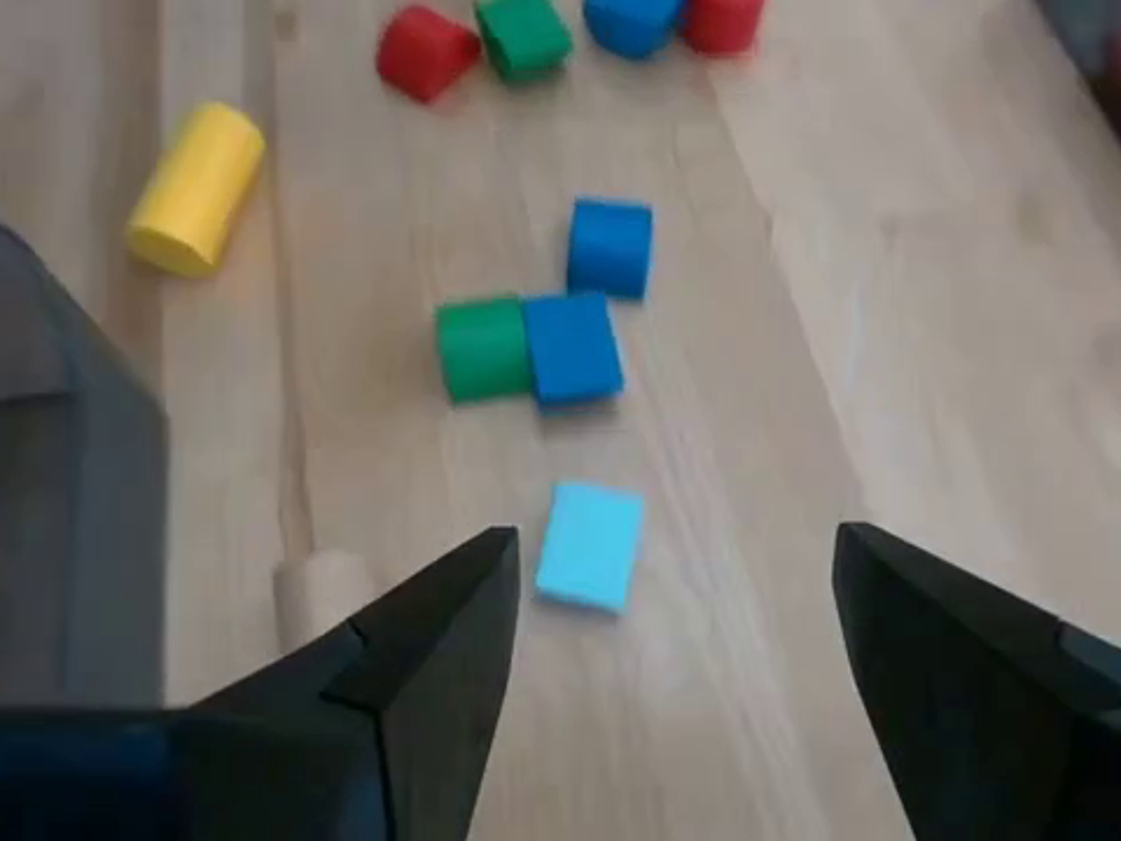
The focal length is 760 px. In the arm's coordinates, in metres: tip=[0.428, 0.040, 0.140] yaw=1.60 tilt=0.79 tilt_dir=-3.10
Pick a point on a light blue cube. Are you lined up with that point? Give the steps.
Light blue cube: at (592, 545)
Going straight down, the gripper lands at: (650, 670)
Error right in the image ≈ -0.019 m
Error up in the image ≈ 0.036 m
Image right, in the arm's axes = (cos(yaw), sin(yaw)) = (cos(1.60), sin(1.60)) = (-0.029, 1.000)
Image up, in the arm's axes = (-sin(yaw), cos(yaw)) = (-1.000, -0.029)
Move = error right × image right + error up × image up = -0.019 × (-0.029, 1.000) + 0.036 × (-1.000, -0.029) = (-0.035, -0.020) m
Target = tip + move = (0.428, 0.040) + (-0.035, -0.020) = (0.393, 0.020) m
Length of the move = √((-0.035)² + (-0.020)²) = 0.040 m
Lined up (within 0.02 m)? 0.040 ≥ 0.02, so no
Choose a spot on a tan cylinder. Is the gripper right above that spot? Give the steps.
Tan cylinder: at (332, 582)
Going straight down, the gripper lands at: (650, 670)
Error right in the image ≈ -0.093 m
Error up in the image ≈ 0.021 m
Image right, in the arm's axes = (cos(yaw), sin(yaw)) = (cos(1.60), sin(1.60)) = (-0.029, 1.000)
Image up, in the arm's axes = (-sin(yaw), cos(yaw)) = (-1.000, -0.029)
Move = error right × image right + error up × image up = -0.093 × (-0.029, 1.000) + 0.021 × (-1.000, -0.029) = (-0.018, -0.094) m
Target = tip + move = (0.428, 0.040) + (-0.018, -0.094) = (0.410, -0.054) m
Length of the move = √((-0.018)² + (-0.094)²) = 0.096 m
Lined up (within 0.02 m)? 0.096 ≥ 0.02, so no
